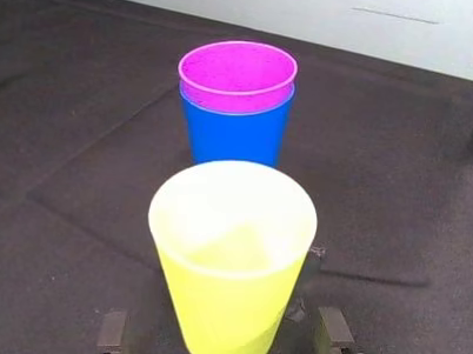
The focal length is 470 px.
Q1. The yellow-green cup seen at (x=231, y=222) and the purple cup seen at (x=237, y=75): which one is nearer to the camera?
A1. yellow-green cup

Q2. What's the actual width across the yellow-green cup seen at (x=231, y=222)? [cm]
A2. 5.7

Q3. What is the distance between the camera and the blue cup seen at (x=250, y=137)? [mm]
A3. 243

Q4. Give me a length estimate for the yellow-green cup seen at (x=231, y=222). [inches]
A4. 3.3

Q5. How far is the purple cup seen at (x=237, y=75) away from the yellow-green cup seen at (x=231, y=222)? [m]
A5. 0.108

